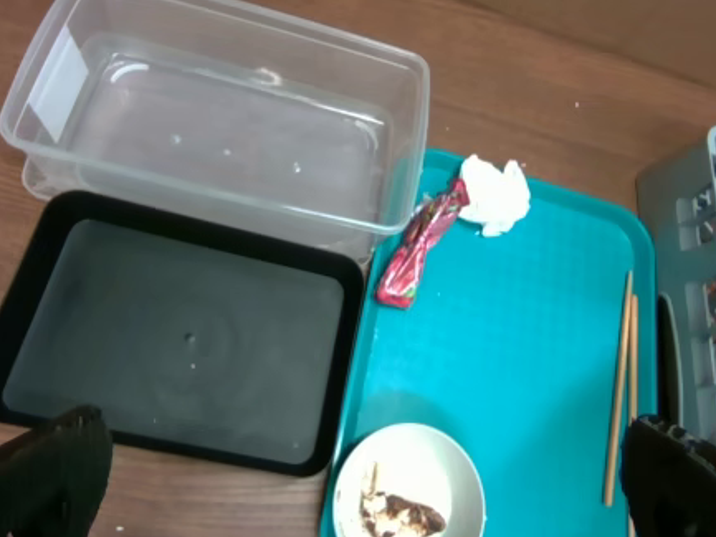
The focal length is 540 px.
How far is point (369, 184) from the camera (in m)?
0.547
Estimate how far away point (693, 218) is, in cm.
54.8
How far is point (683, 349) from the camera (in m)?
0.523
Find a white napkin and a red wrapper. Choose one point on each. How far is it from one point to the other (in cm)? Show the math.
White napkin: at (496, 189), depth ≈ 54.7 cm
Red wrapper: at (402, 278), depth ≈ 49.8 cm
Difference across the image ≈ 13.2 cm
Depth difference = 54.7 − 49.8 = 4.9 cm
Straight-line distance = √(difference across the image² + depth difference²) = √(13.2² + 4.9²) = 14.1 cm
